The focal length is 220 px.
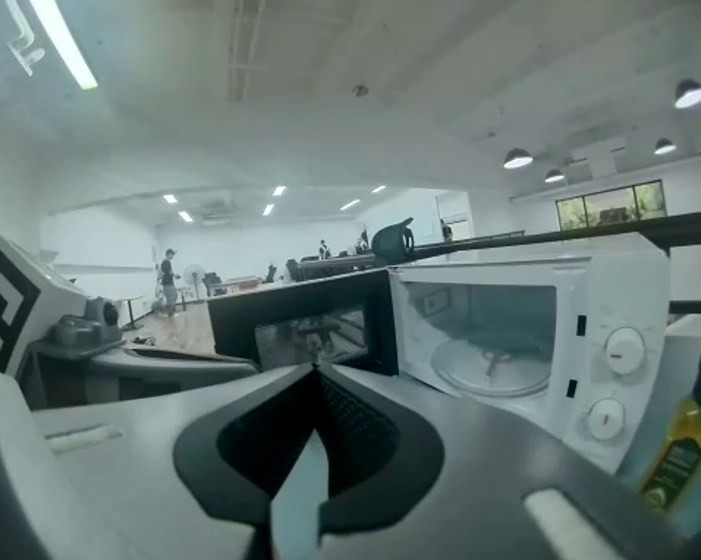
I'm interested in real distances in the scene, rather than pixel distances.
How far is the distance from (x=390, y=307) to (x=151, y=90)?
3093 millimetres

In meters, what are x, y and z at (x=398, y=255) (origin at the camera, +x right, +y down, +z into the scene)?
(0.194, -0.096, 0.891)

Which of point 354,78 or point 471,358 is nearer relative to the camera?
point 471,358

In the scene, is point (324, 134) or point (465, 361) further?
point (324, 134)

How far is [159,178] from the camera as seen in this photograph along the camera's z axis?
5.890ft

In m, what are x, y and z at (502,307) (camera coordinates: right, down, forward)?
(0.374, 0.072, 0.506)

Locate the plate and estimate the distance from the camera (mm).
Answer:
(497, 367), 361 mm

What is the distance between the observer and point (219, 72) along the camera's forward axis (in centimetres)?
147.2

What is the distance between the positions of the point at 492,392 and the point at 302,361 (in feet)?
1.047

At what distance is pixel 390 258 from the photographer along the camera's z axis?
95.6 centimetres

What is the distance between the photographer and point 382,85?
2.244 metres

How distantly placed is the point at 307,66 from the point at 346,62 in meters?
0.451

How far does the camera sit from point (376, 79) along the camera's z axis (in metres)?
2.134

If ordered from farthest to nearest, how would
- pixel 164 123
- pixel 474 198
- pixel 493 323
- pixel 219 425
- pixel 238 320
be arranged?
pixel 474 198
pixel 164 123
pixel 493 323
pixel 238 320
pixel 219 425

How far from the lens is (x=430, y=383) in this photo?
15.88 inches

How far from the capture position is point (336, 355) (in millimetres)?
422

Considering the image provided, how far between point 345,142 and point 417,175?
131.9 centimetres

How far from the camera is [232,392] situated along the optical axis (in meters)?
0.069
